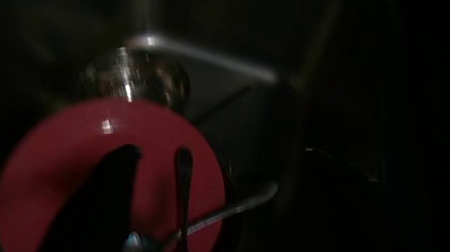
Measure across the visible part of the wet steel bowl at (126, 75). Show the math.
Real span ≈ 12.8 cm
Edge pixels: (85, 69), (189, 85)
Span in pixels = √((189 − 85)² + (85 − 69)²) = 105 px
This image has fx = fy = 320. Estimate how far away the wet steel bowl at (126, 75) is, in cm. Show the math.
Distance from the camera = focal length × real span / span in pixels = 320 × 12.8 / 105 = 39.0 cm
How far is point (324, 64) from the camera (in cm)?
43.9
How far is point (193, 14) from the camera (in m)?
0.495
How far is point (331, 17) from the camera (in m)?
0.425
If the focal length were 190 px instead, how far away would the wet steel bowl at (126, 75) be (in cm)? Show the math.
Distance from the camera = focal length × real span / span in pixels = 190 × 12.8 / 105 = 23.2 cm
